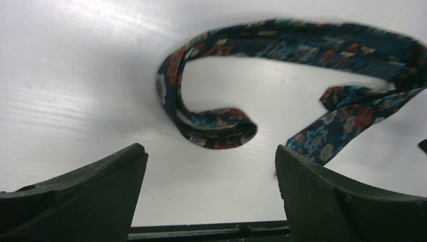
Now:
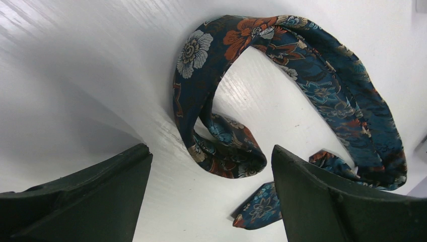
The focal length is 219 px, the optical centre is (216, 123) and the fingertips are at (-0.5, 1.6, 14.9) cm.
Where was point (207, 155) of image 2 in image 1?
[208, 139]
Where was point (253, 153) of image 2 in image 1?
[246, 123]
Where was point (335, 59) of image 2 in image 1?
[263, 29]
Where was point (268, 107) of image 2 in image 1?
[246, 84]
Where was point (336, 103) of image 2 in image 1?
[293, 53]
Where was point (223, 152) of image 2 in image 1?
[225, 132]
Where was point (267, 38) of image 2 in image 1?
[195, 54]
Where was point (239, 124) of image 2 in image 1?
[226, 109]
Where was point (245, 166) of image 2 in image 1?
[246, 134]
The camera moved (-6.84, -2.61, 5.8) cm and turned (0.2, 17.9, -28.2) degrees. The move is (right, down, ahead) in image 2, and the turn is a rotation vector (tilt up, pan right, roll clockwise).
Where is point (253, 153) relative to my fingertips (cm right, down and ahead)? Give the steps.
Match in image 1: (246, 123)
Lens distortion: small
Without the rotation = (246, 123) rotated by (-0.2, -17.9, 28.2) degrees = (176, 121)
Disparity in x = 176 − 253 = -77 px
Pixels from centre = 176 − 216 = -40 px
Depth = (focal length × move right − pixels from centre × move ahead) / disparity = (219 × (-6.84) − (-40) × 5.8) / (-77) = (-1497.96 − (-232)) / (-77) = -1265.96 / (-77) = 16.4 cm
Right of the camera = (x − centre x) × depth / focal length = (253 − 216) × 16.4 / 219 = 2.8 cm
Down from the camera = (y − centre y) × depth / focal length = (153 − 123) × 16.4 / 219 = 2.2 cm
From the fingertips = (right, down, depth) − fingertips = (2.8, 2.2, 16.4) − (-0.5, 1.6, 14.9) = (3.3, 0.6, 1.5) cm
Is that point where the fingertips would close? maybe
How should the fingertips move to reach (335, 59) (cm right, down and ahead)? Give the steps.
Match in image 1: (263, 29)
Lens distortion: small
Without the rotation = (263, 29) rotated by (-0.2, -17.9, 28.2) degrees = (233, 50)
Disparity in x = 233 − 335 = -102 px
Pixels from centre = 233 − 216 = 17 px
Depth = (focal length × move right − pixels from centre × move ahead) / disparity = (219 × (-6.84) − 17 × 5.8) / (-102) = (-1497.96 − 98.6) / (-102) = -1596.56 / (-102) = 15.7 cm
Right of the camera = (x − centre x) × depth / focal length = (335 − 216) × 15.7 / 219 = 8.5 cm
Down from the camera = (y − centre y) × depth / focal length = (59 − 123) × 15.7 / 219 = -4.6 cm
From the fingertips = (right, down, depth) − fingertips = (8.5, -4.6, 15.7) − (-0.5, 1.6, 14.9) = (9.0, -6.2, 0.8) cm
Is that point where the fingertips would close? no
